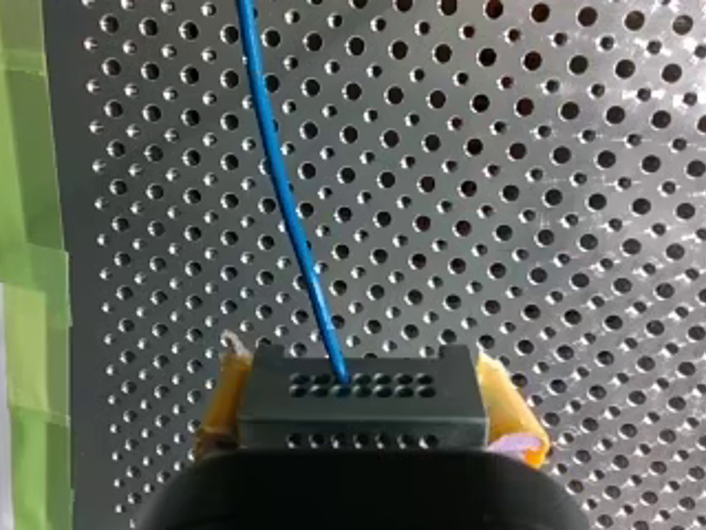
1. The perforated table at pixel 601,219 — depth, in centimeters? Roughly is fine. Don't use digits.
Thirty-two centimetres
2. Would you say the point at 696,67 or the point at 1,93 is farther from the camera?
The point at 1,93
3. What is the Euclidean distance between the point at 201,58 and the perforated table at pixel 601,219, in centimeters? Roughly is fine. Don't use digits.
Twenty-one centimetres
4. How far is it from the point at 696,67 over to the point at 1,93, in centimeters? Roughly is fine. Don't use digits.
Thirty-three centimetres
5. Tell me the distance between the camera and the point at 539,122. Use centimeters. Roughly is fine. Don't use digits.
Thirty-one centimetres
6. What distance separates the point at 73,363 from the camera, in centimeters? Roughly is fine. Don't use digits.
Thirty-nine centimetres
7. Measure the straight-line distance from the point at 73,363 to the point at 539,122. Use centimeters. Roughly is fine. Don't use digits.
Twenty-nine centimetres
